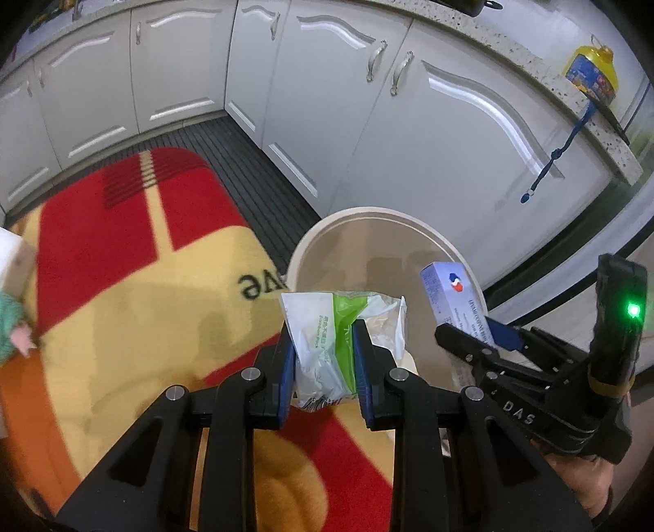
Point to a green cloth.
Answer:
(8,323)

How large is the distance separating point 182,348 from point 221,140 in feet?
3.810

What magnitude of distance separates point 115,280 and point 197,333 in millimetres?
75

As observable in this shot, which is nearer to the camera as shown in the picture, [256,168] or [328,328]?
[328,328]

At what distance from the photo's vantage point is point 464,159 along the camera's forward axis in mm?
371

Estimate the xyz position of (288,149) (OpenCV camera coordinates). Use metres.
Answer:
(-0.120, -0.410, 0.804)

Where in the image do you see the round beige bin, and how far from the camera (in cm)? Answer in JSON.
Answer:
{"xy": [327, 229], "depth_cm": 29.6}

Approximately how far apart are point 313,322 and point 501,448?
0.091 m

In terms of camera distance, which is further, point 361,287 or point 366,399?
point 361,287

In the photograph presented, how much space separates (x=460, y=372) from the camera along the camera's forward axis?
0.158 metres

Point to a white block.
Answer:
(10, 254)

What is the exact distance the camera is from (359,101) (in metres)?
0.487

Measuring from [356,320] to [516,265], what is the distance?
1.428 ft

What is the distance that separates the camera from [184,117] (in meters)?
0.964

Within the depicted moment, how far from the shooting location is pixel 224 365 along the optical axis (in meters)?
0.126

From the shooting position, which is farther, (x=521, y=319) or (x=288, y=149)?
(x=288, y=149)

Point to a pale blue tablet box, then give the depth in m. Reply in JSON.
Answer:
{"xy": [450, 295], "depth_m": 0.174}

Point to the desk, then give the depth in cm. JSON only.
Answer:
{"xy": [143, 327], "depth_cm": 12.1}

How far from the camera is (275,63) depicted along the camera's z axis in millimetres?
629

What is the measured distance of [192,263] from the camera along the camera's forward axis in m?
0.151

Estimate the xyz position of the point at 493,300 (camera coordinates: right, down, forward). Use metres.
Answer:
(0.391, 0.076, 0.478)

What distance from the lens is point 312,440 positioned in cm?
11.7
